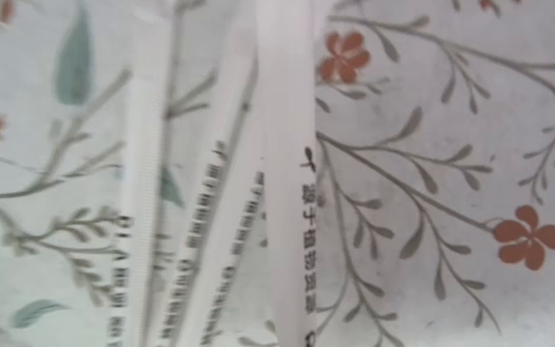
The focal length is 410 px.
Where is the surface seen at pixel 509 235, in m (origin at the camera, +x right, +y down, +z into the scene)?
(0.070, 0.018, 0.118)

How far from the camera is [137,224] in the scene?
14.2cm

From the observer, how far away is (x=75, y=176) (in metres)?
0.15

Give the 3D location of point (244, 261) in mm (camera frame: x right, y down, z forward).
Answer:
(-11, 27, 135)

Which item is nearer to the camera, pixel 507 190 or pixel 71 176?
pixel 507 190

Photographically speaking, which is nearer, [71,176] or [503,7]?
[503,7]

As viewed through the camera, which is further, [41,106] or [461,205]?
[41,106]

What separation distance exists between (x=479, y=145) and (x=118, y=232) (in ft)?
0.39

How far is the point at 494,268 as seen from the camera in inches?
4.70

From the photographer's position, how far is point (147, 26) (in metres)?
0.14

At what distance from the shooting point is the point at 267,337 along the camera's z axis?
0.13 m

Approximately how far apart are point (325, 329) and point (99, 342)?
81mm

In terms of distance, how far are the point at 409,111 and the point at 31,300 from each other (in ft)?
0.48

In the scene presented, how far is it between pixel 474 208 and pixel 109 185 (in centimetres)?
11.9

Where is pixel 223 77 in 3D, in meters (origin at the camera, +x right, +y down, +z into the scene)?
(-0.017, -0.028, 0.135)

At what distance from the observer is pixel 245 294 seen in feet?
0.44

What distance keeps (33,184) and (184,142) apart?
0.06m

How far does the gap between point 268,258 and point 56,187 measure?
0.258 feet

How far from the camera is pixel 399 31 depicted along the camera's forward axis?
0.12 meters

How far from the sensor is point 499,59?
11.8 centimetres

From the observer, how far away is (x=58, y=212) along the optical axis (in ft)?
0.49
